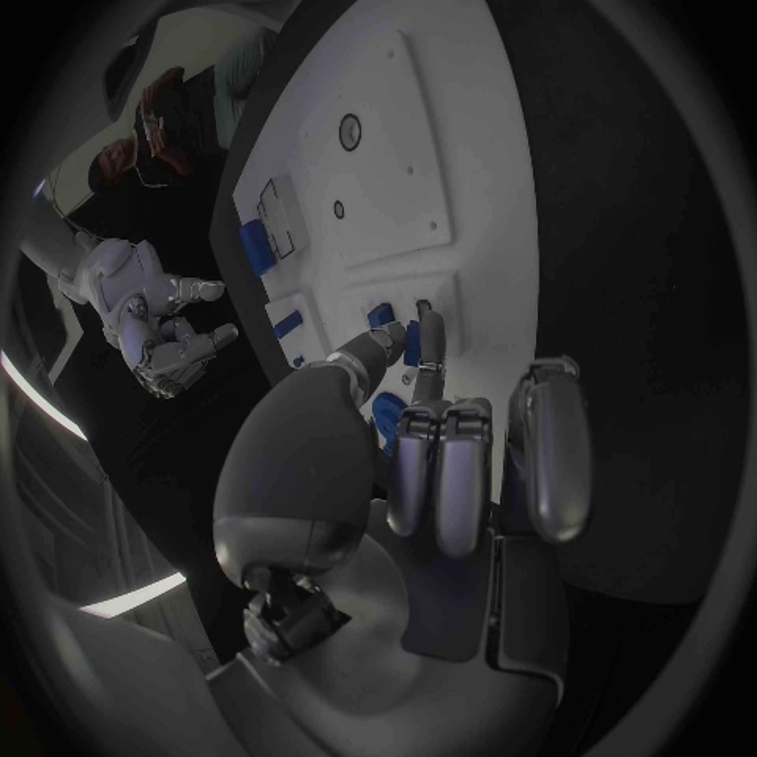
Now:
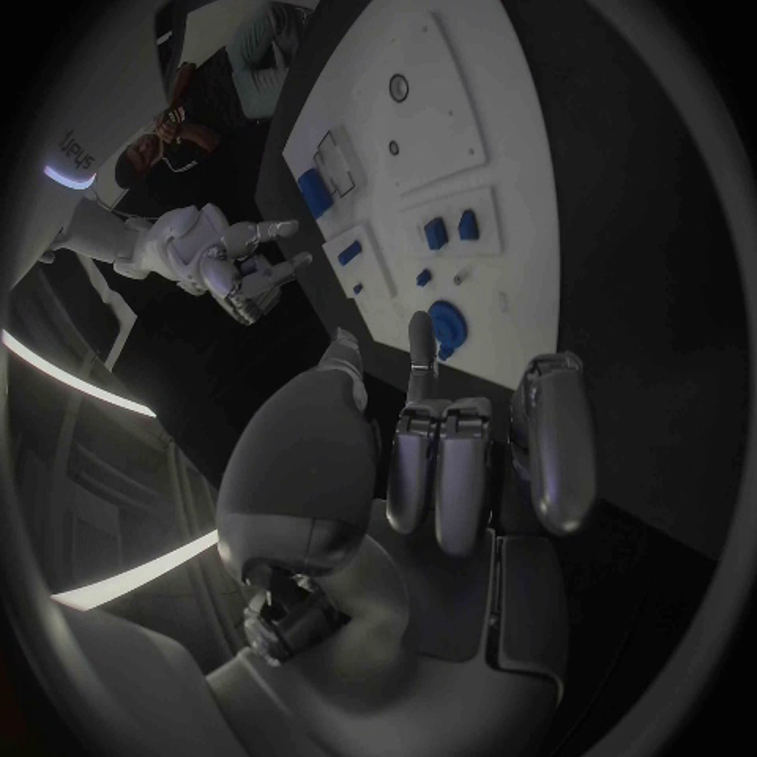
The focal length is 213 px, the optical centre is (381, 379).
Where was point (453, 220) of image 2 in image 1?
[404, 308]
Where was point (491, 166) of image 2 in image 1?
[456, 246]
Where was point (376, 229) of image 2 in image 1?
[317, 301]
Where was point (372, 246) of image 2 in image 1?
[314, 320]
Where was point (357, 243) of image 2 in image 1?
[298, 313]
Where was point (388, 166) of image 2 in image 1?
[332, 231]
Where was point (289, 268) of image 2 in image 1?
[208, 345]
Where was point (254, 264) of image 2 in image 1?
[174, 328]
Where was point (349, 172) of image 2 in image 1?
[289, 232]
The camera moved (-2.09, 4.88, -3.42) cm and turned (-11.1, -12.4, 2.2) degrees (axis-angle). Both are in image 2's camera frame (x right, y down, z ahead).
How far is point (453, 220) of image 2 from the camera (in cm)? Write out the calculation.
Match in image 1: (404, 308)
Lens distortion: too large to triangulate
Estimated depth ~ 18.0 cm
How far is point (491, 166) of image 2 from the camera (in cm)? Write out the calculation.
Match in image 1: (456, 246)
Lens distortion: too large to triangulate
Estimated depth ~ 12.8 cm
